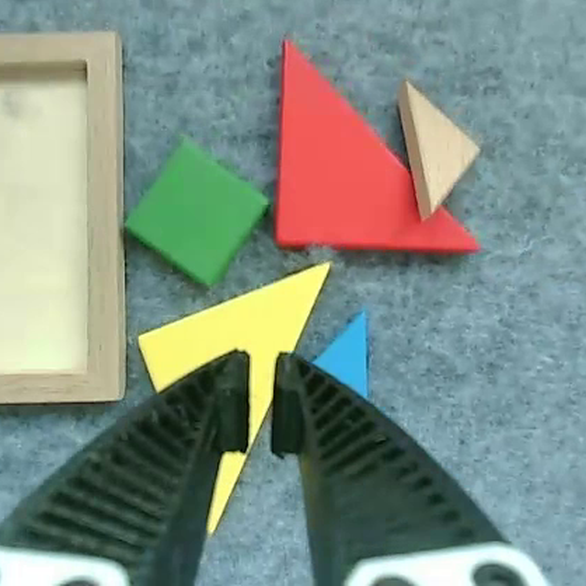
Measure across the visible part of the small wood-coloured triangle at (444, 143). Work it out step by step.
True size ≈ 2.1 cm
Edges: (406, 151), (469, 139)
Size in the image = √((469 - 406)² + (151 - 139)²) = 64 px
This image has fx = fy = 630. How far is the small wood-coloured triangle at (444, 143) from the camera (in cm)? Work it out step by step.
Depth = focal length · true size / size in the image = 630 · 2.1 / 64 = 20.7 cm
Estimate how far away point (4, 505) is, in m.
0.211
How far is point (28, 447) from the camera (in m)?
0.212
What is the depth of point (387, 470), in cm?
9.1
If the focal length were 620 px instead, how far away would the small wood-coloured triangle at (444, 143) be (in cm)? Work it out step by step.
Depth = focal length · true size / size in the image = 620 · 2.1 / 64 = 20.3 cm
